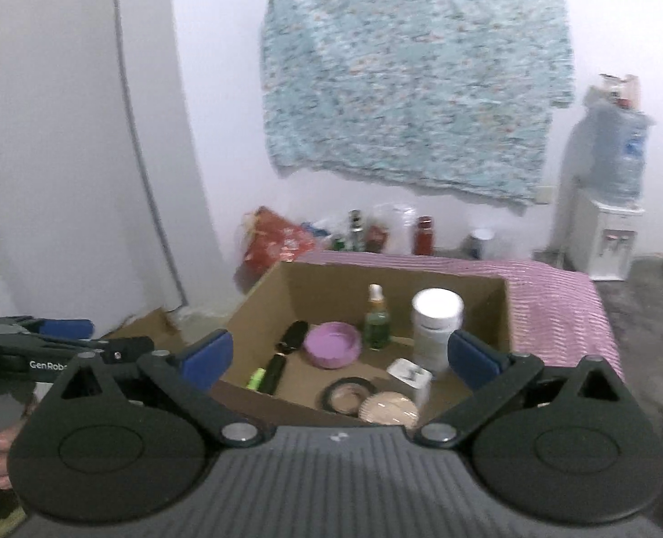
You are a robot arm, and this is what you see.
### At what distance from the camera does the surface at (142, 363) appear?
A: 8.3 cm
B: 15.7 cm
A

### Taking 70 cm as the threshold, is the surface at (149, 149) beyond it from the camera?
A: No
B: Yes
B

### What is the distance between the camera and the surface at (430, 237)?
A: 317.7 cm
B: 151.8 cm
B

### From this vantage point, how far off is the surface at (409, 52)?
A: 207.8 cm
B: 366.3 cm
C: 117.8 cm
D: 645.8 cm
C

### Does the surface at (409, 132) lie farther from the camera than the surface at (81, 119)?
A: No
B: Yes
B

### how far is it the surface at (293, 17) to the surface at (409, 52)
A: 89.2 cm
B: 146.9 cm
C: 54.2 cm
C

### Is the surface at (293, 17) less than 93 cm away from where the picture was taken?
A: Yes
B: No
B

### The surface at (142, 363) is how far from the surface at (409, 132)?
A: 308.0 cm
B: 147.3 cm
B

